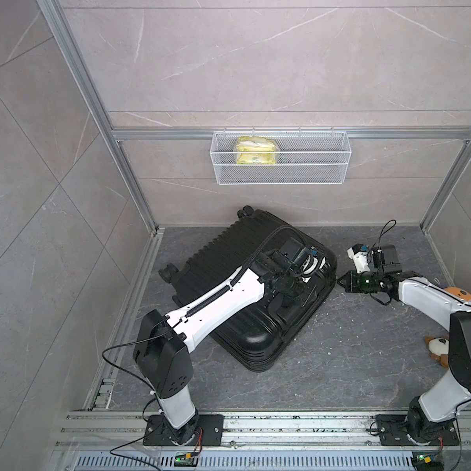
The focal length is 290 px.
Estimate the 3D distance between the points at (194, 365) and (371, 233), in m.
0.850
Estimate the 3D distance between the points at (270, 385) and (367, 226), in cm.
76.3
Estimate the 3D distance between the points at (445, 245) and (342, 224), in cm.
41.8
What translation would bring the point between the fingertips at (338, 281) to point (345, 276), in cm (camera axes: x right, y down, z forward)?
1.5, -1.9, -3.9
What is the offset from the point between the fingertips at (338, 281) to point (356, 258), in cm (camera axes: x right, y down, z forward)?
4.1, -7.8, -6.7
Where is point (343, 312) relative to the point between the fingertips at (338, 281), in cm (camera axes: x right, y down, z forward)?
2.5, 10.9, 3.3
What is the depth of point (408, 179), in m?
1.098
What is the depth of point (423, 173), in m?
1.073
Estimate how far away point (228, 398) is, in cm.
80.7
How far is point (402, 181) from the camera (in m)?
1.100
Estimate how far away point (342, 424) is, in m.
0.767
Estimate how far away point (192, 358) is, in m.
0.876
